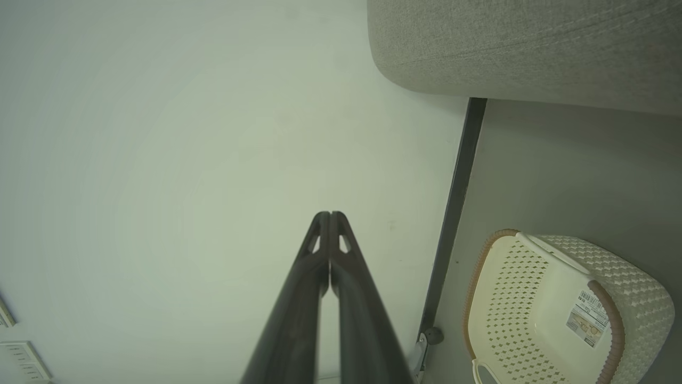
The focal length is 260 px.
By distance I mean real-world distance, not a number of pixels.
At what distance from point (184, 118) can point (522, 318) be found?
0.833 m

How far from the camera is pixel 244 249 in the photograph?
711 mm

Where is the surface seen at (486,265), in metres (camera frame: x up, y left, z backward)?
(-0.101, -0.277, -0.495)

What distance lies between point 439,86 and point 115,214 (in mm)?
720

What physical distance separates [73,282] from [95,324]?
0.152 meters

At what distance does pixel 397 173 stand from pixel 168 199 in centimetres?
56.4

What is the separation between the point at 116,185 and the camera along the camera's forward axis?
56.9 centimetres

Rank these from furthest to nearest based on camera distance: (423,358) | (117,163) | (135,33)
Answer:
1. (423,358)
2. (117,163)
3. (135,33)

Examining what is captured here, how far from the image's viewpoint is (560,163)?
1.554ft

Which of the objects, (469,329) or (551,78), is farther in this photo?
(469,329)

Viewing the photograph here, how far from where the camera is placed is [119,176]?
563 millimetres

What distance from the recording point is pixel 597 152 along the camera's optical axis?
1.346 ft

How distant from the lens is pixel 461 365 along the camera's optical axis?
81.8cm

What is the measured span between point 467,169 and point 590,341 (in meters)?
0.449

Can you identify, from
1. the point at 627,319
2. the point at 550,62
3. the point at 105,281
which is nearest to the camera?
the point at 550,62

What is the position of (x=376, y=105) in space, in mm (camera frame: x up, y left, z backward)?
(246, -82, -604)

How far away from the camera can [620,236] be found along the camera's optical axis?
38.5 centimetres

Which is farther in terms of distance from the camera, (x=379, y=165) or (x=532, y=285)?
(x=379, y=165)

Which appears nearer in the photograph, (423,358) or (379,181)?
(379,181)

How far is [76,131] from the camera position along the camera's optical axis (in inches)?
19.98

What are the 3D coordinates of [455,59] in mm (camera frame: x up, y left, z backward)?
(146, -109, -247)

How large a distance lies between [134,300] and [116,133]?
0.453 metres

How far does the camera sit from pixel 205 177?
60.5 centimetres
